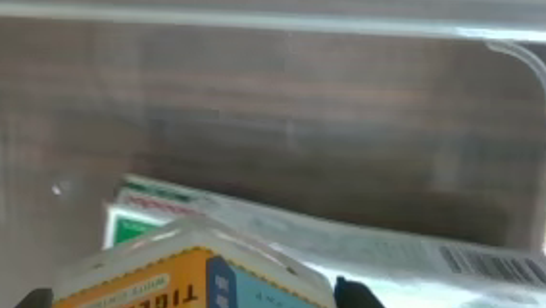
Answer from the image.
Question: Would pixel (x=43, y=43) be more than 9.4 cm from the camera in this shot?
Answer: yes

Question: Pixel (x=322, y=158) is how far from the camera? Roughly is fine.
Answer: 19 cm

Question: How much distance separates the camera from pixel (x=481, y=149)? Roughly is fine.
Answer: 19 cm

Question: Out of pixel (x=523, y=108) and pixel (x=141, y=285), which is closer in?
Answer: pixel (x=141, y=285)

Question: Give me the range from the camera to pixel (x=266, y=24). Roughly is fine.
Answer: 18 cm

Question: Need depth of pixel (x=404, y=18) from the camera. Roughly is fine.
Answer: 18 cm

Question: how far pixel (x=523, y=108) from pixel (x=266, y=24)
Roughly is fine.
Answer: 8 cm

